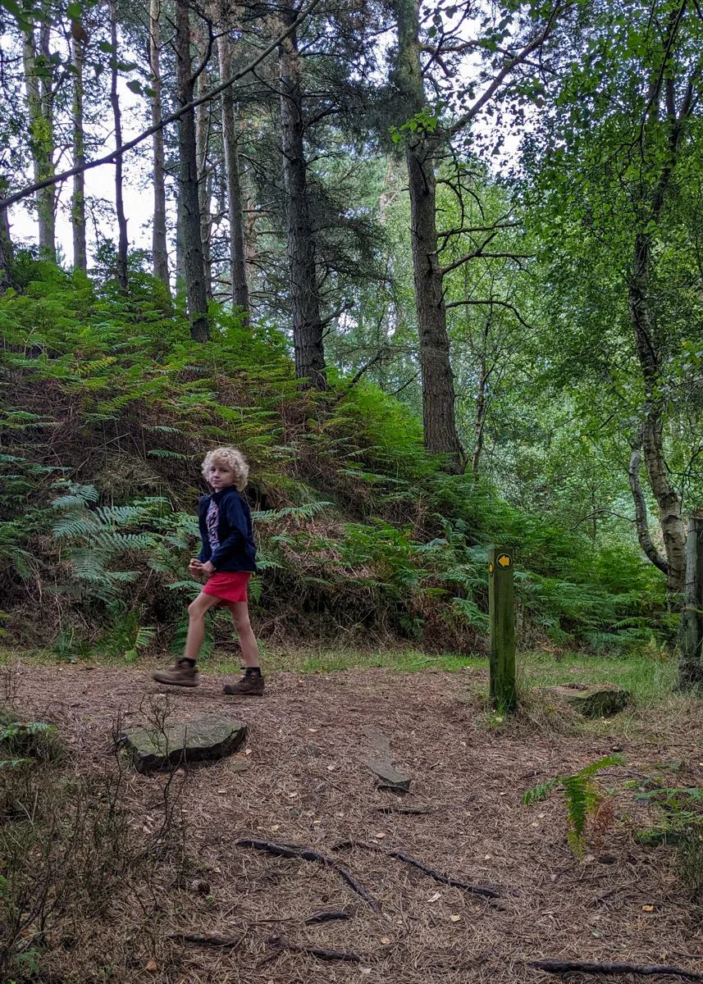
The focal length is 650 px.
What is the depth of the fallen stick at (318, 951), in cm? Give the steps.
Endpoints: (265, 939), (360, 961)
Physical size ≈ 37.2 cm
Apparent size = √((360 - 265)² + (961 - 939)²) = 98 px
Distance from the camera = focal length · physical size / apparent size = 650 · 37.2 / 98 = 246.7 cm
